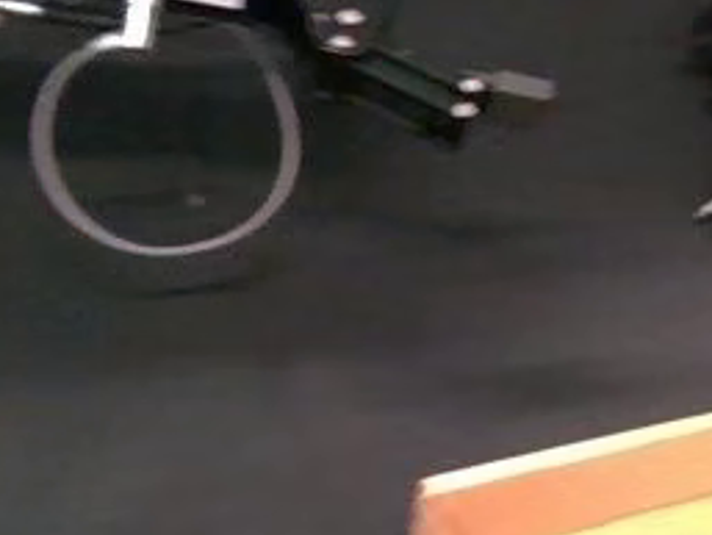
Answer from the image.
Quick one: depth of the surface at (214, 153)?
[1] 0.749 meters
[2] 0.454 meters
[2] 0.454 meters

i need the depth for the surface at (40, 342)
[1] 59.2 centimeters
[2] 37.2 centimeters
[2] 37.2 centimeters

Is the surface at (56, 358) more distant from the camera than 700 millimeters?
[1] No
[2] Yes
[1] No

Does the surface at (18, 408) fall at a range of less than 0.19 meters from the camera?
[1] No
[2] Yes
[1] No

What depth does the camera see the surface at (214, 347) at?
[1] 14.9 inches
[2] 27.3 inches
[1] 14.9 inches

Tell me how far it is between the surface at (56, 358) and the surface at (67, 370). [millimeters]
6 millimeters.

